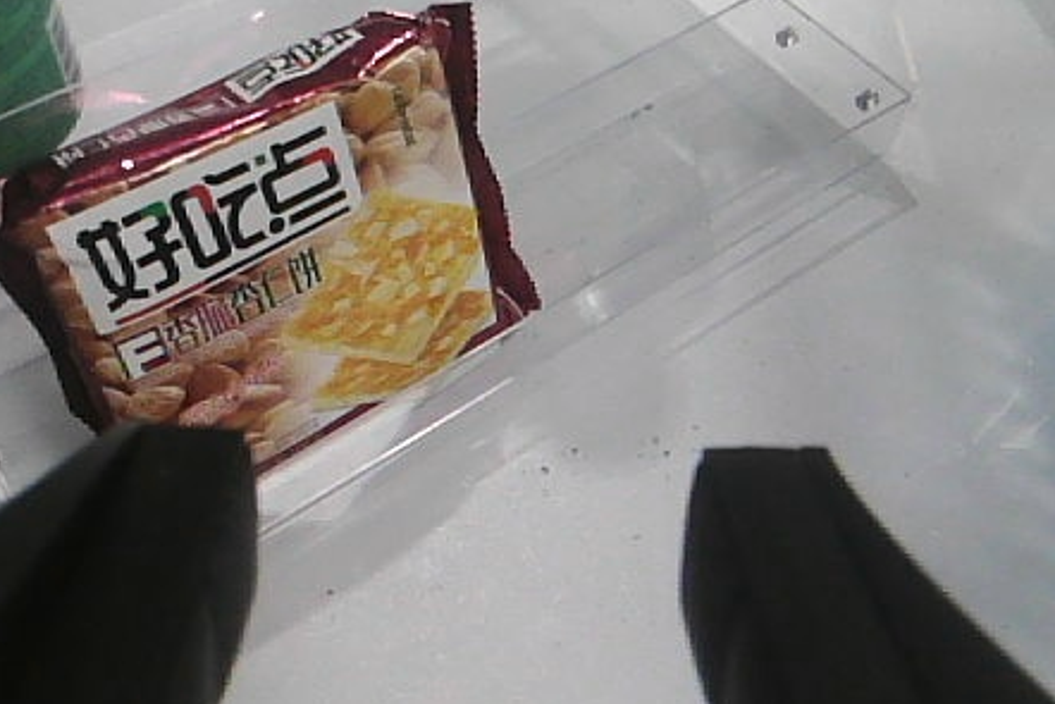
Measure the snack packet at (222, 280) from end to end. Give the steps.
True size ≈ 13.5 cm
Endpoints: (53, 358), (485, 162)
Apparent size = √((485 − 53)² + (358 − 162)²) = 474 px
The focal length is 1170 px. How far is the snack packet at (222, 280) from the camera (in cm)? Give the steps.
Distance from the camera = focal length × true size ÷ apparent size = 1170 × 13.5 ÷ 474 = 33.3 cm
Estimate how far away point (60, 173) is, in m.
0.293
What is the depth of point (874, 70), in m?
0.474
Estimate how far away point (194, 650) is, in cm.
8.8
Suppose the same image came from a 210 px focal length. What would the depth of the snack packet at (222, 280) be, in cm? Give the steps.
Distance from the camera = focal length × true size ÷ apparent size = 210 × 13.5 ÷ 474 = 6.0 cm
